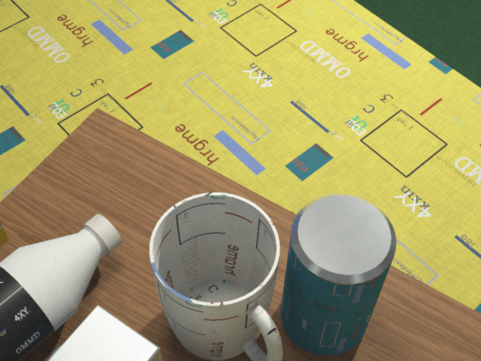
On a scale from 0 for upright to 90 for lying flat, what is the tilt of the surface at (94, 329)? 90 degrees
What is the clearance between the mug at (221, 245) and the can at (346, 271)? 0.6 centimeters
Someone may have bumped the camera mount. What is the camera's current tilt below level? 54 degrees
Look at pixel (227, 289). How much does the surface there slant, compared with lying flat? 0 degrees
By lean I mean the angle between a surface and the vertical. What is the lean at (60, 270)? 51 degrees
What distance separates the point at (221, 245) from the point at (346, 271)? 12.5 centimeters
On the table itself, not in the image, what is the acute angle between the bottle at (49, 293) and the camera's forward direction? 41 degrees
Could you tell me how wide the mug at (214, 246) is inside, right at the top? 7.9 centimeters
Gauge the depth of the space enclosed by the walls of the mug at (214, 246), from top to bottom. 10.6 centimeters
